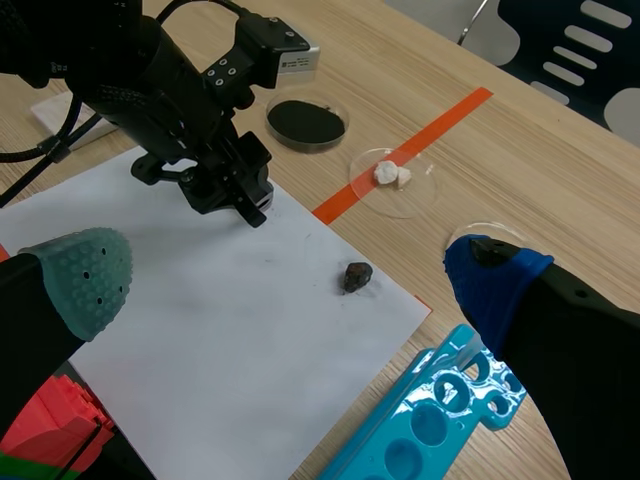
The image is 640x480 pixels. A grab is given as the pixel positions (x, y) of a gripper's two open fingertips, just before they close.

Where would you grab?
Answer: [[331, 270], [379, 291]]

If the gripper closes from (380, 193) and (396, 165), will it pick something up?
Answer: Yes

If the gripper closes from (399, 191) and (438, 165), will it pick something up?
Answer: No

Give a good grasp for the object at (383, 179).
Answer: [[364, 190], [405, 162]]

